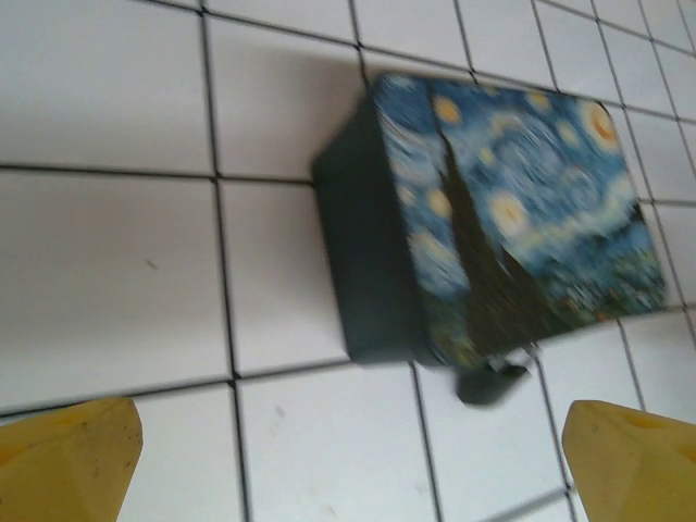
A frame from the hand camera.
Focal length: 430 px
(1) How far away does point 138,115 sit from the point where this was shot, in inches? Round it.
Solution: 8 inches
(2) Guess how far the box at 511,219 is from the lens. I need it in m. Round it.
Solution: 0.20 meters
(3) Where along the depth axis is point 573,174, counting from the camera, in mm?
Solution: 226 millimeters
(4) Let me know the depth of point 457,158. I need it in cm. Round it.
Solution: 19 centimeters
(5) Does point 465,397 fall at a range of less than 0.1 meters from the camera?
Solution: No
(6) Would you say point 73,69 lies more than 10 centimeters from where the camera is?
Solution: Yes
